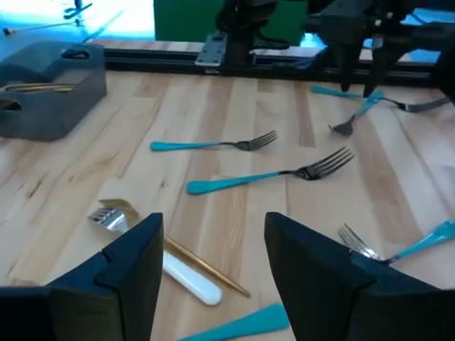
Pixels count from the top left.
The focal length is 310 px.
1. how much up/down does the arm need to go, in the gripper's own frame, to face the blue-handled metal fork at (450, 230) straight on
In millimetres, please. Number only. Positive means up.
-101
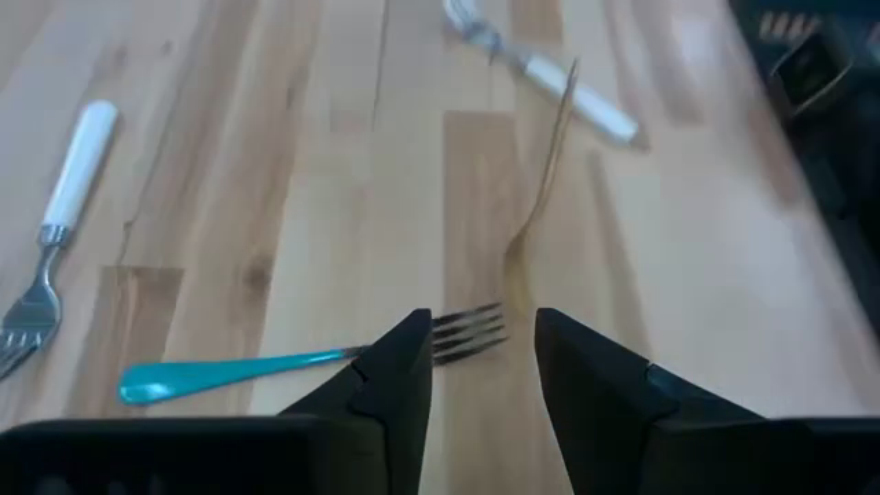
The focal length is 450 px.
2. how much up/down does the arm need to go, in the gripper's own frame, to face the blue handle straight on
In millimetres, please. Number only. Count up as positive.
-68
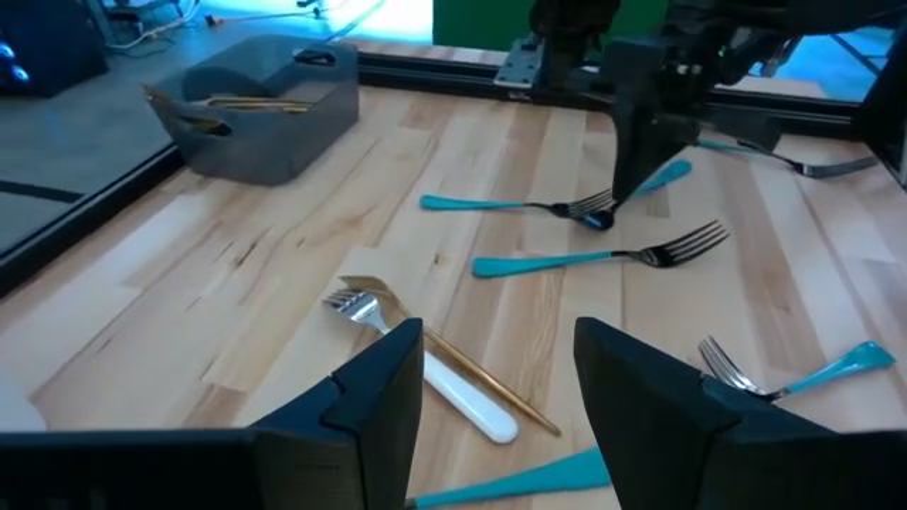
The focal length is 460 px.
3. how much up/down does the arm need to go, in the gripper's own frame, to face the blue-handled metal fork at (868, 359) straight on
In millimetres, please. Number only. Use signs: + is up.
-106
